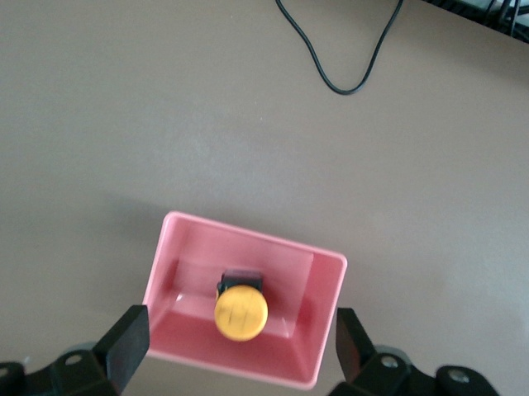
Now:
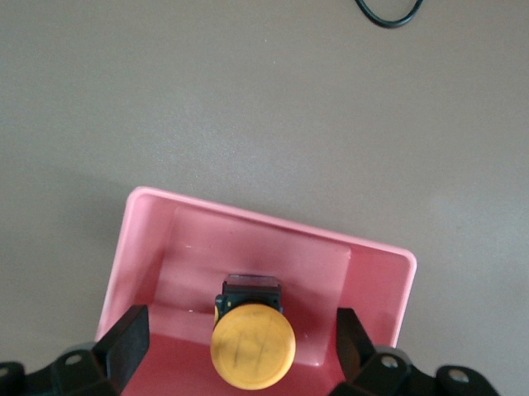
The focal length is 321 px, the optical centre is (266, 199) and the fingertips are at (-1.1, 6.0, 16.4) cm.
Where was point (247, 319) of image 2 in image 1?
[237, 294]
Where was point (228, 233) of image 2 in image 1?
[226, 241]
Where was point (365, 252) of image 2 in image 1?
[321, 256]
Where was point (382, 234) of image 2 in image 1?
[336, 243]
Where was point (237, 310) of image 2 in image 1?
[231, 289]
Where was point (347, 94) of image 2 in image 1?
[313, 142]
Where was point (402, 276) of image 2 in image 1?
[338, 272]
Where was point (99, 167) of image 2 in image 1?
[135, 191]
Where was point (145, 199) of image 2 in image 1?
[174, 219]
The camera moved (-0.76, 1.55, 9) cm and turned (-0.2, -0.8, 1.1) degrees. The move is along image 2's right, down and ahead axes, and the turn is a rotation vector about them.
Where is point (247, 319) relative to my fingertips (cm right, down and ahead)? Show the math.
In image 1: (237, 294)
Lens distortion: small
Corrected for the turn = (237, 294) rotated by (0.2, 0.8, -1.1) degrees = (243, 293)
Shift in y = 293 - 319 = -26 px
Pixels from centre = 293 - 199 = 94 px
Depth = (focal length * move down - pixels from centre * move ahead) / shift = (321 * 1.55 - 94 * 9) / (-26) = (497.55 - 846) / (-26) = -348.45 / (-26) = 13.4 cm
Right of the camera = (x - centre x) * depth / focal length = (247 - 266) * 13.4 / 321 = -0.8 cm
Down from the camera = (y - centre y) * depth / focal length = (319 - 199) * 13.4 / 321 = 5.0 cm
Offset = (right, down, depth) - fingertips = (-0.8, 5.0, 13.4) - (-1.1, 6.0, 16.4) = (0.3, -1.0, -3.0) cm
Would the fingertips close on that exact spot? maybe
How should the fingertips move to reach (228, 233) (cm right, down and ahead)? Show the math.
In image 1: (226, 241)
Lens distortion: small
Corrected for the turn = (226, 241) rotated by (0.2, 0.8, -1.1) degrees = (231, 241)
Shift in y = 241 - 233 = 8 px, too small to triangulate
Depth by eye: about 22.2 cm
Right of the camera = (x - centre x) * depth / focal length = (228 - 266) * 22.2 / 321 = -2.6 cm
Down from the camera = (y - centre y) * depth / focal length = (233 - 199) * 22.2 / 321 = 2.4 cm
Offset = (right, down, depth) - fingertips = (-2.6, 2.4, 22.2) - (-1.1, 6.0, 16.4) = (-1.5, -3.6, 5.8) cm
Would the fingertips close on that exact spot? no
